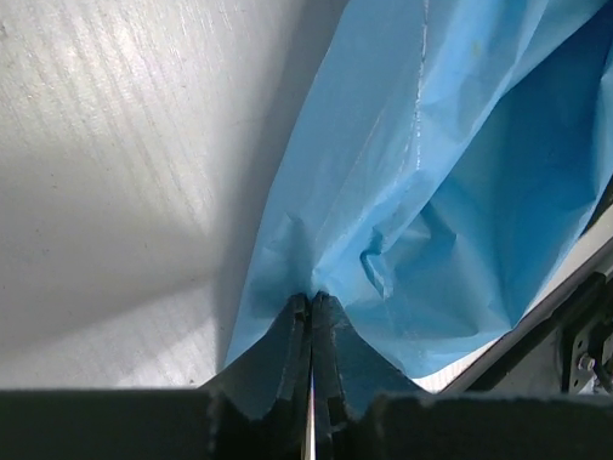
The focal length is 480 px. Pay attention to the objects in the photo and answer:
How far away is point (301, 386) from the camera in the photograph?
81 mm

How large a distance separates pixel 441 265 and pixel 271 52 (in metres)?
0.096

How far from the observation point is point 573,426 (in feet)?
0.101

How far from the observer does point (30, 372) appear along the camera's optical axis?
12.4 centimetres

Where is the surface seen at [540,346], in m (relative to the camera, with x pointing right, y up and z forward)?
(0.153, -0.076, 0.303)

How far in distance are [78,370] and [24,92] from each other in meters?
0.074

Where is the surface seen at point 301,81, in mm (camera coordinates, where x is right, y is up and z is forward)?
(-1, 46, 149)

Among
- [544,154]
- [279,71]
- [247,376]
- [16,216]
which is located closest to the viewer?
[247,376]

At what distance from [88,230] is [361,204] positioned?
2.79 inches

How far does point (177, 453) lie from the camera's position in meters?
0.030

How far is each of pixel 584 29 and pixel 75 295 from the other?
0.183 m

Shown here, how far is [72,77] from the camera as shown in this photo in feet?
0.370

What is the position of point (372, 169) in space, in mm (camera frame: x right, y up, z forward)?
(17, 16, 125)

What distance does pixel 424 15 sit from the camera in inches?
4.61

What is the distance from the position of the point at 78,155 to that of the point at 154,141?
1.9cm

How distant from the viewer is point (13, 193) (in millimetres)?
112

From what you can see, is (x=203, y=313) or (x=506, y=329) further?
(x=506, y=329)

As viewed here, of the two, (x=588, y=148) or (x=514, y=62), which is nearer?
(x=514, y=62)

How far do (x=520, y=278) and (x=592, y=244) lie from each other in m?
0.187

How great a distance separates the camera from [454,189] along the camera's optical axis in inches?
7.10

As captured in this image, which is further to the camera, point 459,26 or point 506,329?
point 506,329

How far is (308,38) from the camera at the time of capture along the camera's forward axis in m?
0.147

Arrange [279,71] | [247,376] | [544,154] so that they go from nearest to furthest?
[247,376] → [279,71] → [544,154]
